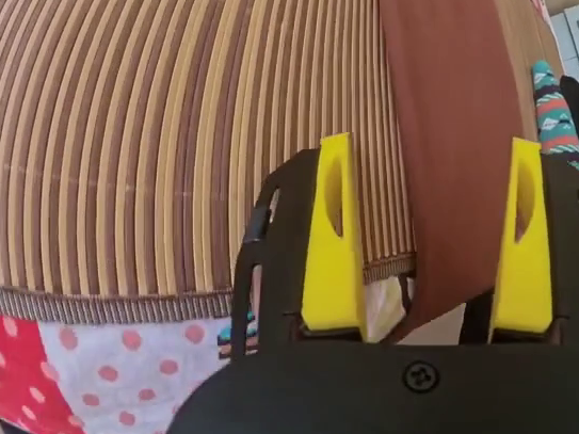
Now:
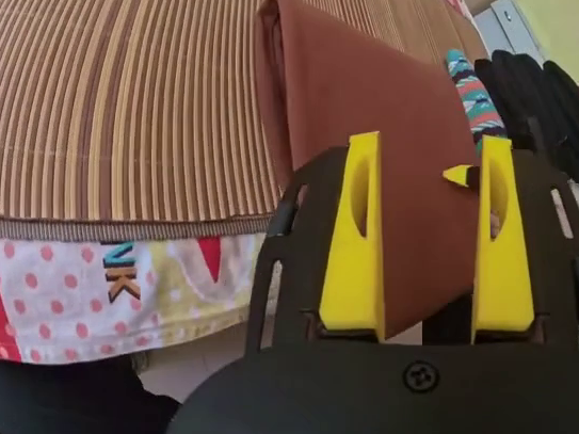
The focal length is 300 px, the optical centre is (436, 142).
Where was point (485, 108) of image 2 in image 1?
[567, 130]
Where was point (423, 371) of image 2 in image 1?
on the gripper
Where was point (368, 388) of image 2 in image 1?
on the gripper
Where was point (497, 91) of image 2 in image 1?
out of view
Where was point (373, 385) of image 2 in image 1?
on the gripper
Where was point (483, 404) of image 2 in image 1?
on the gripper
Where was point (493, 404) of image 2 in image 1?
on the gripper
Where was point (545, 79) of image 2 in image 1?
out of view
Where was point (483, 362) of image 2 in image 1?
on the gripper
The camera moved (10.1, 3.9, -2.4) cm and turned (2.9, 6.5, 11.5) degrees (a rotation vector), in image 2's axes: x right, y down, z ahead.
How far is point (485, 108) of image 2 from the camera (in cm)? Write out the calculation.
Match in image 1: (567, 130)
Lens distortion: too large to triangulate
Depth ≈ 73.6 cm
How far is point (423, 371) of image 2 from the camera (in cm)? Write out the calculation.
Match in image 1: it moves with the camera, so can't triangulate
Depth ≈ 4.7 cm
